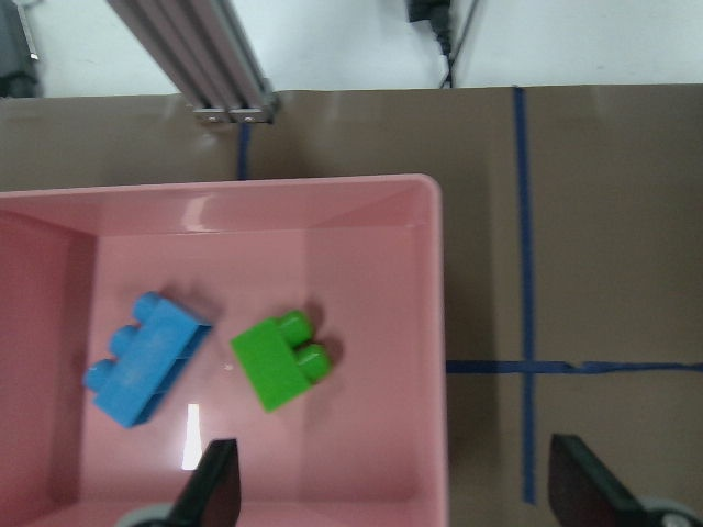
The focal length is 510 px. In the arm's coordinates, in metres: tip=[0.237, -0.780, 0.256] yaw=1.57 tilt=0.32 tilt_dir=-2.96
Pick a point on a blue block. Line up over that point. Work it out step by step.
Blue block: pixel (155, 350)
Spot straight below the gripper: (391, 400)
Error right in the image ≈ -0.180 m
Error up in the image ≈ 0.042 m
Image right, in the arm's axes = (cos(yaw), sin(yaw)) = (cos(1.57), sin(1.57)) = (0.001, 1.000)
Image up, in the arm's axes = (-sin(yaw), cos(yaw)) = (-1.000, 0.001)
Move = error right × image right + error up × image up = -0.180 × (0.001, 1.000) + 0.042 × (-1.000, 0.001) = (-0.042, -0.180) m
Goal = tip + move = (0.237, -0.780) + (-0.042, -0.180) = (0.195, -0.960) m
Distance to move = √((-0.042)² + (-0.180)²) = 0.185 m
Lined up to begin with (within 0.02 m)? 0.185 ≥ 0.02, so no
